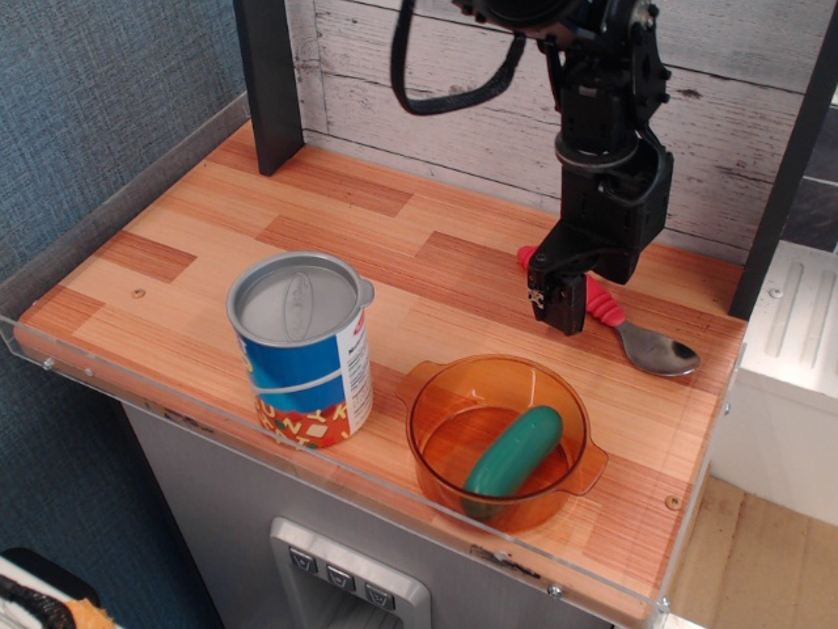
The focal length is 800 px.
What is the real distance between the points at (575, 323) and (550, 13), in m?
0.191
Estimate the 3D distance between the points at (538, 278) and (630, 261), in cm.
8.3
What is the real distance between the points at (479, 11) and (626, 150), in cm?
12.0
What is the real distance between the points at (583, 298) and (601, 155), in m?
0.080
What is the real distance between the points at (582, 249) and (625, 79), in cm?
8.5
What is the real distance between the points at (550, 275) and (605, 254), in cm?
7.4
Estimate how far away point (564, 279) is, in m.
0.409
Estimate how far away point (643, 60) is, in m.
0.346
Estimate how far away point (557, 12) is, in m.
0.284
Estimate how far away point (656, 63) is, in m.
0.362
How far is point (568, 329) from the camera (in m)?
0.436
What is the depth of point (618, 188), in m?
0.380
